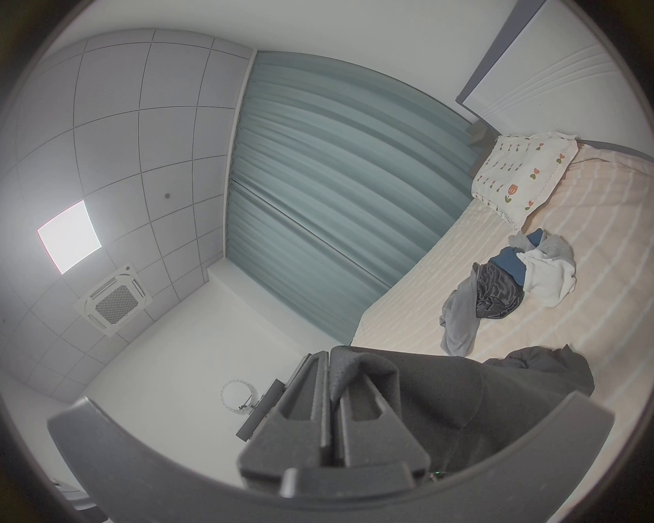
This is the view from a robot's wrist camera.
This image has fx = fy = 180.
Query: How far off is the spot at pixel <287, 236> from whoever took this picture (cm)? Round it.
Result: The depth is 221 centimeters.
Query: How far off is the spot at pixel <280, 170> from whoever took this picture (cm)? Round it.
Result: The depth is 179 centimeters.
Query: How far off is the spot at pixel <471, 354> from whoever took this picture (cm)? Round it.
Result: The depth is 41 centimeters.
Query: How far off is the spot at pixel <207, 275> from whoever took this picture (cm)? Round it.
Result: The depth is 304 centimeters.
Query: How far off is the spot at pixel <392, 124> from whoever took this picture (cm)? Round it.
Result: The depth is 114 centimeters.
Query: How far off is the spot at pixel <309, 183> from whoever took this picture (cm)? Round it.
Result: The depth is 172 centimeters.
